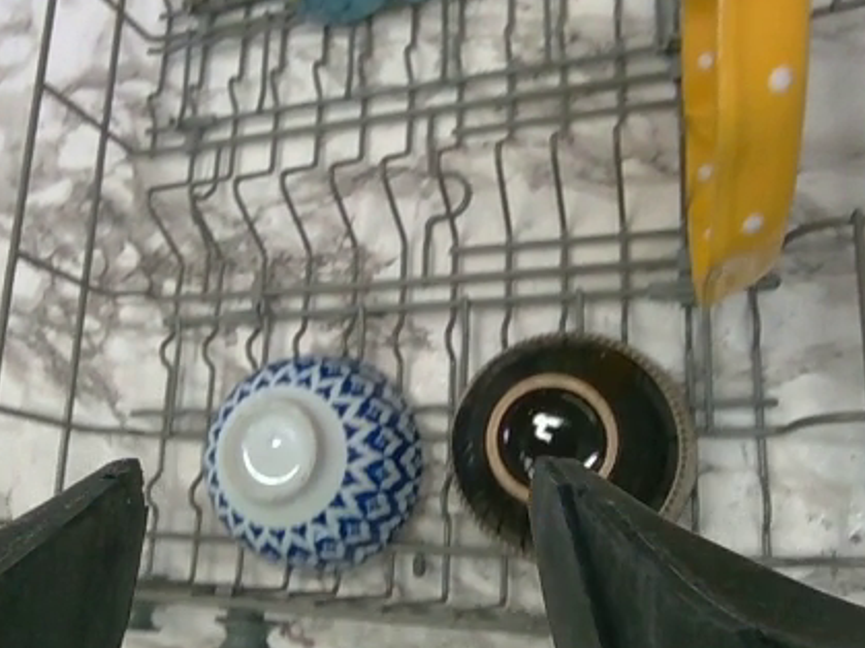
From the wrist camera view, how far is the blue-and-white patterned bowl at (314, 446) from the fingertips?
225 mm
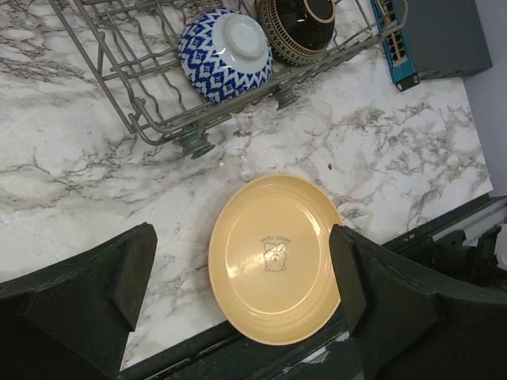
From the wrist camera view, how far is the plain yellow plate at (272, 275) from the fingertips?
250 mm
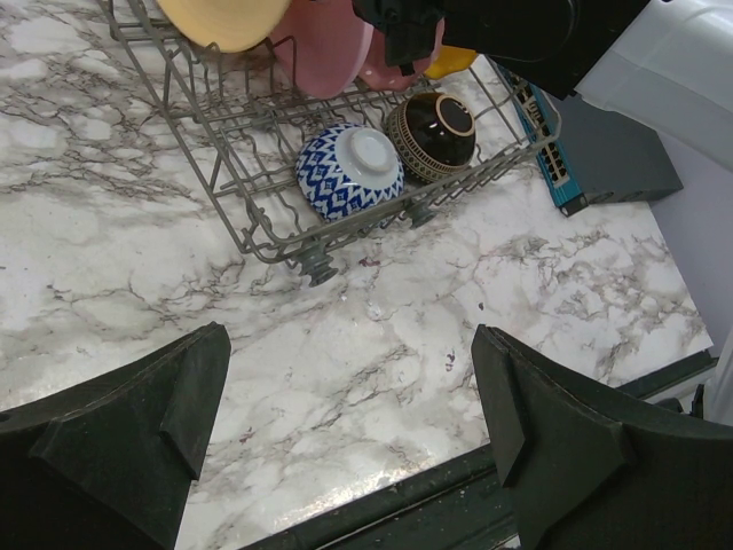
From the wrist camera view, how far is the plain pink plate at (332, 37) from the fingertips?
375 mm
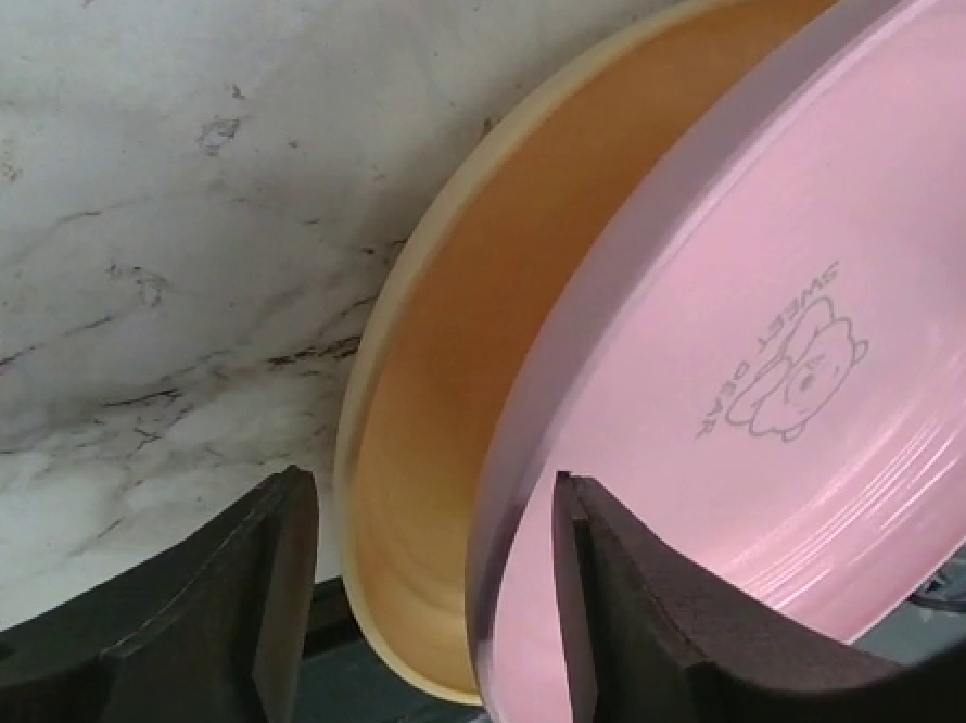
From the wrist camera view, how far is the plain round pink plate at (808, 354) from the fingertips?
95 mm
